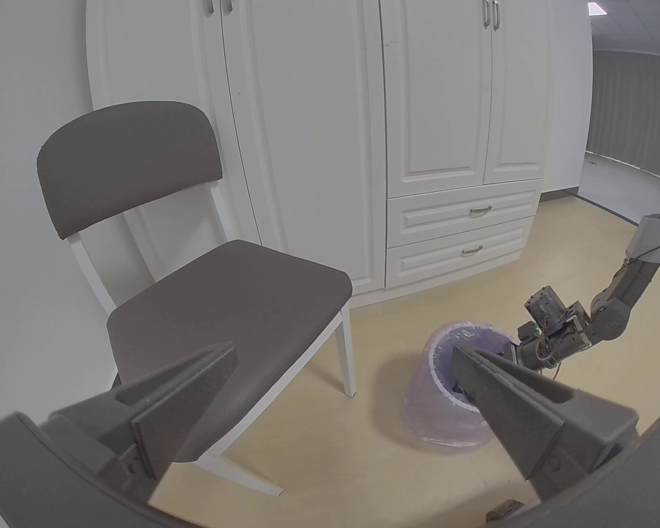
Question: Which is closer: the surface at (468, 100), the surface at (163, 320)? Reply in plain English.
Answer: The surface at (163, 320) is nearer.

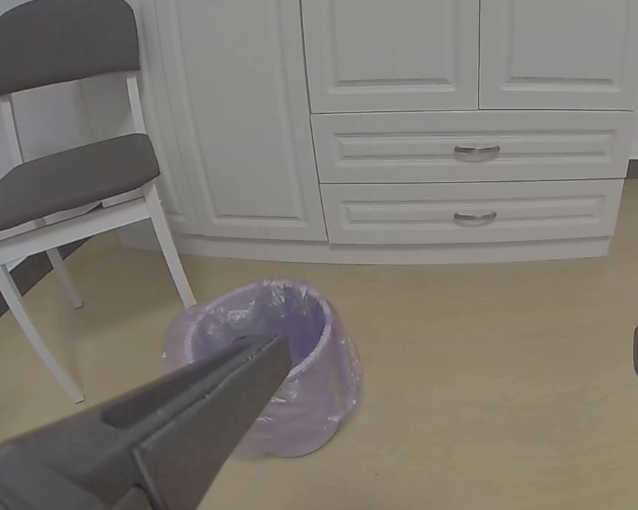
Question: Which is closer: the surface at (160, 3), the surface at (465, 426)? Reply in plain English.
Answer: The surface at (465, 426) is nearer.

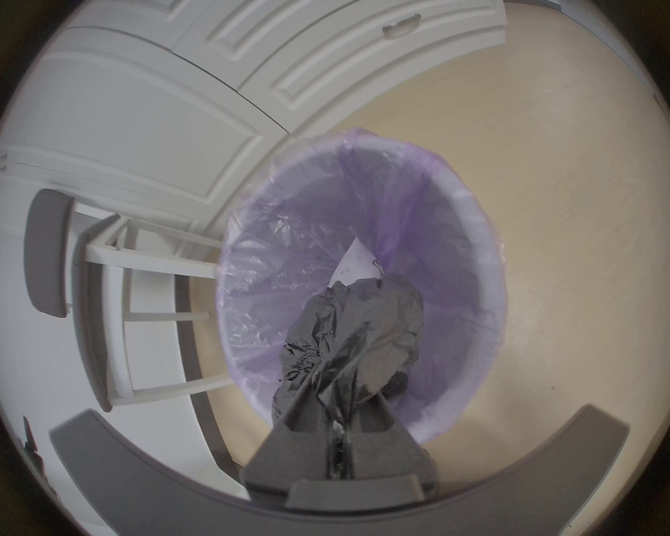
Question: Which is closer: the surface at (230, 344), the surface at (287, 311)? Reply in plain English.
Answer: The surface at (230, 344) is nearer.

